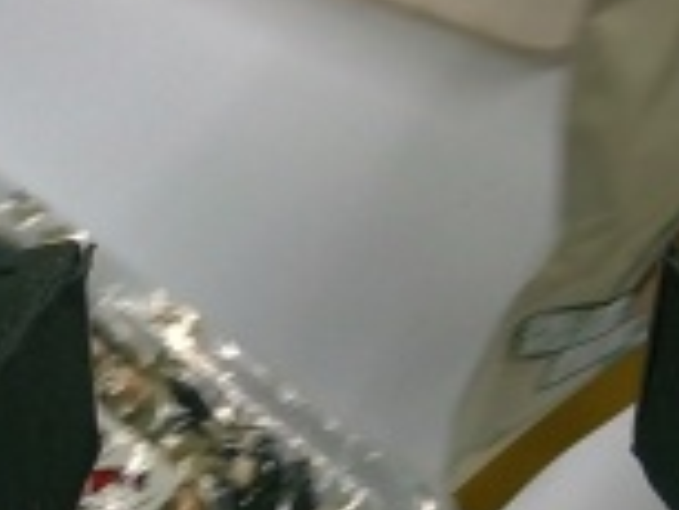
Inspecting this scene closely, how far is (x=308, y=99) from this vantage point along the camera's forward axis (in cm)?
33.8

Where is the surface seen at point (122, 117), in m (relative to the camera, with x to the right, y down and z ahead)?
(-0.072, -0.045, 0.325)

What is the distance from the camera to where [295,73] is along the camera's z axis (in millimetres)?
348

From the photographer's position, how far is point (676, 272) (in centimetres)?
10.0

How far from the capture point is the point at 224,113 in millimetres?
330

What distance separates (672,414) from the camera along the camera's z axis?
0.328 feet

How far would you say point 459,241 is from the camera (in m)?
0.298

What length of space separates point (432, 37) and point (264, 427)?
19.0 cm

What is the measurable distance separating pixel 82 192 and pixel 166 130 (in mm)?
38

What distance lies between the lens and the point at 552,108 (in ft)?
1.136

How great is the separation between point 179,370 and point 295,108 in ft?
0.406

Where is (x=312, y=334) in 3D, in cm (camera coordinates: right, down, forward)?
(-0.8, 2.3, 26.8)

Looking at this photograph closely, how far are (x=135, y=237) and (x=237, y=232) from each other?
0.030m

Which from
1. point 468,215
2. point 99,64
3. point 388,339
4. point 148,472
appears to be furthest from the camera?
point 99,64

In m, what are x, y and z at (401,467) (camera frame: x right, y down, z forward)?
(0.015, 0.053, 0.234)

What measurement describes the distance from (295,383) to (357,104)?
122 millimetres

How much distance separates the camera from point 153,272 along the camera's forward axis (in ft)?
0.915

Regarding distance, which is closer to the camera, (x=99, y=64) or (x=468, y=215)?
(x=468, y=215)

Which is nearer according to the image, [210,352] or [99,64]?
[210,352]

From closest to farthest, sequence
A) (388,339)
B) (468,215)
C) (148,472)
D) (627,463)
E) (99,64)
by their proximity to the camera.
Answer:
1. (148,472)
2. (627,463)
3. (388,339)
4. (468,215)
5. (99,64)

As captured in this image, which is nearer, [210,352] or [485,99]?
[210,352]

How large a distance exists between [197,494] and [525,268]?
0.127m

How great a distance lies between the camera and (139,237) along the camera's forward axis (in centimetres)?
28.9
